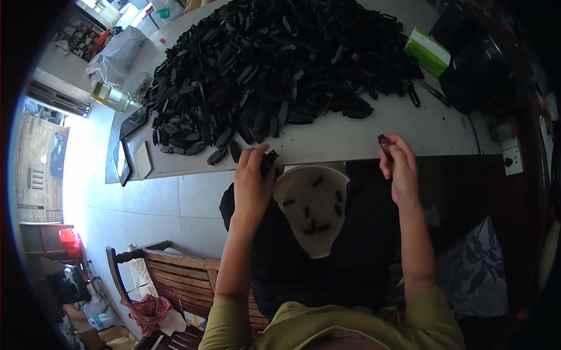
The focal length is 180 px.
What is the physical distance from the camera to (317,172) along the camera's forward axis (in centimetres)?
84.0

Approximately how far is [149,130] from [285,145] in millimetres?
407

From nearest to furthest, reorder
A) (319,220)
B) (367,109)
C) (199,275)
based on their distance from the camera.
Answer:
(367,109), (199,275), (319,220)

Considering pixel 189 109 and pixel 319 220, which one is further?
pixel 319 220

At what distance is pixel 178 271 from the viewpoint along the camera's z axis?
60.3 cm

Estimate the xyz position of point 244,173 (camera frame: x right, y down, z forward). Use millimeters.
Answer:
(-71, -4, 269)

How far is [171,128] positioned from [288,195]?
0.614 m

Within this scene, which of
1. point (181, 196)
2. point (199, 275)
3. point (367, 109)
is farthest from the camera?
point (181, 196)

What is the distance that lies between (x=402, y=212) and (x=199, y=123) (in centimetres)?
44.9

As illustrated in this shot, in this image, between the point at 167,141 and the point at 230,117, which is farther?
the point at 167,141

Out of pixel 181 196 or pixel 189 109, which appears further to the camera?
pixel 181 196

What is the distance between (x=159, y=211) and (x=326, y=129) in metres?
1.243

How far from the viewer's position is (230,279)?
27.2 cm

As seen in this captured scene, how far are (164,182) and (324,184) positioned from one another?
1.056 m

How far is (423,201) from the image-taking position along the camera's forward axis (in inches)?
27.22

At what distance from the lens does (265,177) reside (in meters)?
0.299

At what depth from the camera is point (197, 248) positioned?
0.916 metres

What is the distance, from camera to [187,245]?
0.934 m

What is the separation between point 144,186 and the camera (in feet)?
3.405

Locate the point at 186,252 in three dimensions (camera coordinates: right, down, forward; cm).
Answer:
(-65.9, 48.0, 92.1)

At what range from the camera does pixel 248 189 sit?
0.269 meters

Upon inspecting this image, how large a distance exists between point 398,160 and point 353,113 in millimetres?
134

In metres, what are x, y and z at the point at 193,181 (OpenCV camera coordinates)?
(-0.567, 0.030, 0.940)
